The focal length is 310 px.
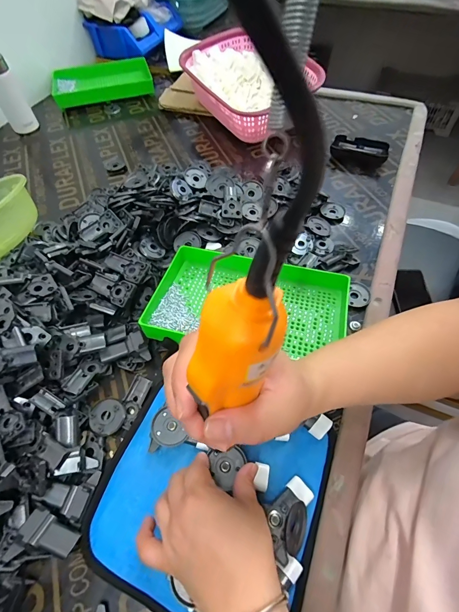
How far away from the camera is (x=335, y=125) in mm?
708

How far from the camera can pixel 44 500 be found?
1.026 feet

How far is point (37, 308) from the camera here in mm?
372

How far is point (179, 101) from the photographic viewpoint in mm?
725

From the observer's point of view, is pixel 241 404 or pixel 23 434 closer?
pixel 241 404

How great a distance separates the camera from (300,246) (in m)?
0.49

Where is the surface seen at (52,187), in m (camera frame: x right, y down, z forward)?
(-0.347, -0.232, 0.618)

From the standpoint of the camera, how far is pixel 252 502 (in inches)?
10.29

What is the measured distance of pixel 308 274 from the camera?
434mm

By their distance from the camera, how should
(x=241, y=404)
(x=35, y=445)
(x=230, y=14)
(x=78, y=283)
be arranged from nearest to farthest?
1. (x=241, y=404)
2. (x=35, y=445)
3. (x=78, y=283)
4. (x=230, y=14)

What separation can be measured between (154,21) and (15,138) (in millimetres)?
480

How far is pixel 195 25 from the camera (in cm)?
100.2

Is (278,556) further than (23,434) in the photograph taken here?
No

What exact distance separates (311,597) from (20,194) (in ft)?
2.04

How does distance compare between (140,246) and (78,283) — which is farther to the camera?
(140,246)

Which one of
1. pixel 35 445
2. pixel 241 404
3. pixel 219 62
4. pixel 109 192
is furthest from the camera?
pixel 219 62

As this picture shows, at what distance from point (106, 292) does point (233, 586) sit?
33.2 cm

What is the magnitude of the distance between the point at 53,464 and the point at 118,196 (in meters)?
0.38

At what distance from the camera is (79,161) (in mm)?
664

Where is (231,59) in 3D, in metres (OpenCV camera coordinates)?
(0.005, -0.557, 0.712)

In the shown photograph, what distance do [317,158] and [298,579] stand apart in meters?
0.66

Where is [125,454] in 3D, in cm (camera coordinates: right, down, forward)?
(-11.3, 16.1, 34.1)

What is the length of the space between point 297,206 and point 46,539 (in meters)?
0.54
